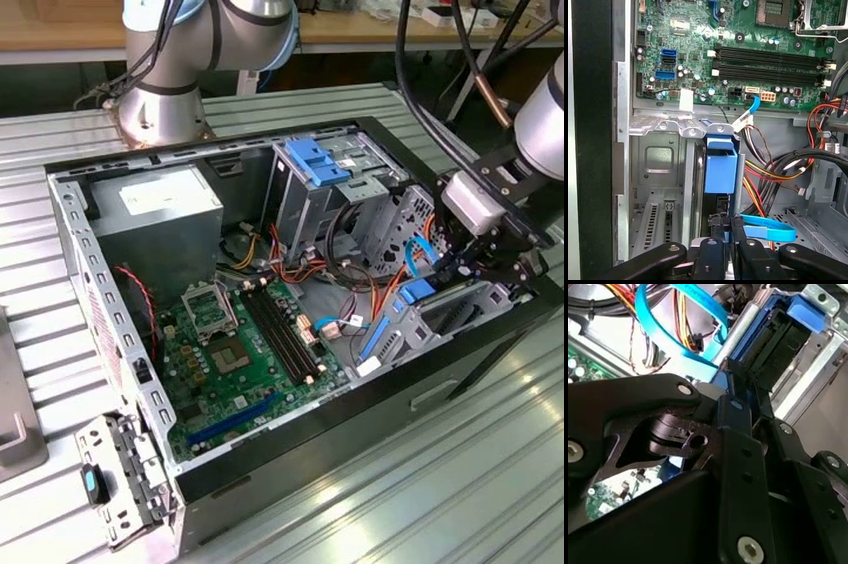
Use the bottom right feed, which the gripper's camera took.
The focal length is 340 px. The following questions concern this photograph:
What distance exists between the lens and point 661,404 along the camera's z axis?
0.100 meters

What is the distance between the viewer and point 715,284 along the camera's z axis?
280mm

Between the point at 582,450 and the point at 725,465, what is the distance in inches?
1.30

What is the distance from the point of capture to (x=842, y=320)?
148 millimetres

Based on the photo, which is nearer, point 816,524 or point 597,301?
point 816,524

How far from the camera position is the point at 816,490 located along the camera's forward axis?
90 mm

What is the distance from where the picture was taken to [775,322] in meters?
0.153

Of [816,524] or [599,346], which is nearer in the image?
[816,524]

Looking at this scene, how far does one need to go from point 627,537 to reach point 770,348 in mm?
115

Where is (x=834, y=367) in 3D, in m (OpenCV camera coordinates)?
(0.115, -0.052, 0.301)

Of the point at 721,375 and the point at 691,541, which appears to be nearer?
the point at 691,541

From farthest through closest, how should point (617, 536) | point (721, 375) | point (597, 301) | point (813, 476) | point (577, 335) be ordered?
point (577, 335), point (597, 301), point (721, 375), point (813, 476), point (617, 536)

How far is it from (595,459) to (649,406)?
0.094ft

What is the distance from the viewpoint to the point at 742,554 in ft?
0.207

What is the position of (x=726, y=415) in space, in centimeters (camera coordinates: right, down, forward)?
(0.6, -0.3, 11.4)

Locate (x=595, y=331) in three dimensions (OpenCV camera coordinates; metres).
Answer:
(-0.102, -0.084, 0.310)

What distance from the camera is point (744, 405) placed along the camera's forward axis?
125 millimetres

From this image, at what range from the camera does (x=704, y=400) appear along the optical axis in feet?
0.396

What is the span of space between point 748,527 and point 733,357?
0.109 metres

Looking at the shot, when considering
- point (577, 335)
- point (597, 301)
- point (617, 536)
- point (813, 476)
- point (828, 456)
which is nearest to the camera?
point (617, 536)

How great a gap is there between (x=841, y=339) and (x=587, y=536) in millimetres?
135

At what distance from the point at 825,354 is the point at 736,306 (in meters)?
0.131

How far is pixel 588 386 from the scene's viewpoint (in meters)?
0.090
